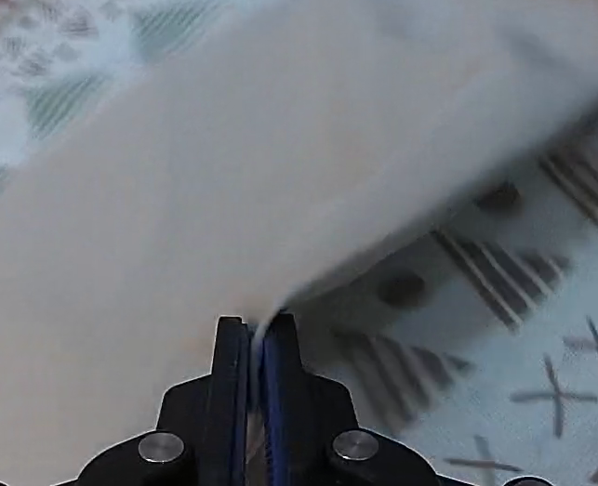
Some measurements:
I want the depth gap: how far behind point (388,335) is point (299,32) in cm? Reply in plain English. By about 8.3 cm.
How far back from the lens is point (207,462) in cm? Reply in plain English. Approximately 8.2 cm.
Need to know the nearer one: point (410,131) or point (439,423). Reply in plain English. Point (439,423) is closer.
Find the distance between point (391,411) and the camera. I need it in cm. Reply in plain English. Depth: 15.7 cm.
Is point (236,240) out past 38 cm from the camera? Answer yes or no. No.
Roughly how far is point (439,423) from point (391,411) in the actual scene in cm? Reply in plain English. Somewhere around 1.5 cm.
